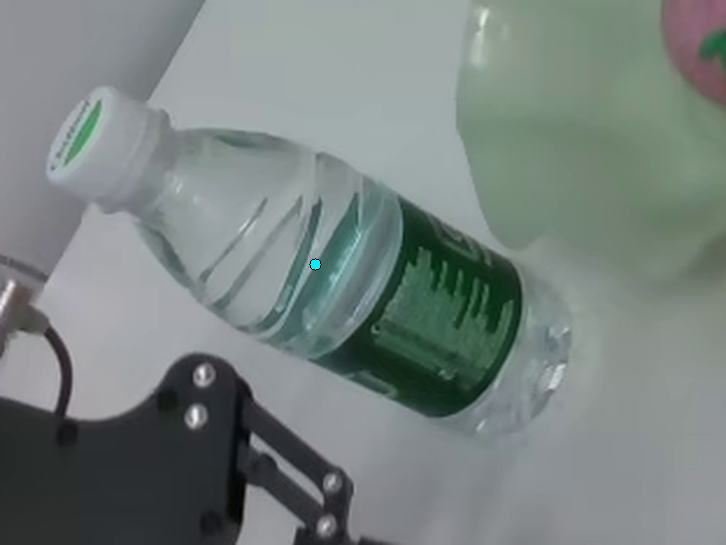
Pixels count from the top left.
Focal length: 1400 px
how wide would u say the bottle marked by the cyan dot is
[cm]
5.8
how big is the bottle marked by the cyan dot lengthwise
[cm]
17.9
